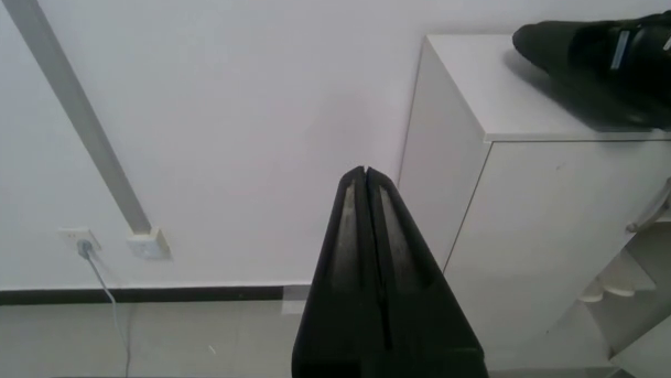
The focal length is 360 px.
greater camera distance (the spot at pixel (99, 197), the spot at pixel (547, 271)) ... the spot at pixel (99, 197)
greater camera distance (the spot at pixel (320, 17), the spot at pixel (222, 130)) ... the spot at pixel (222, 130)
greater camera distance (the spot at pixel (354, 56), the spot at pixel (256, 326)) ... the spot at pixel (256, 326)
depth to the spot at pixel (433, 144) ... 0.470 metres
the spot at pixel (320, 17) ↔ the spot at pixel (256, 326) distance ... 0.727 metres
point-to-point distance the spot at pixel (547, 271)–the spot at pixel (354, 56) ... 0.393 metres
Euclidean the spot at pixel (99, 197)–the spot at pixel (222, 130) ... 0.300 metres
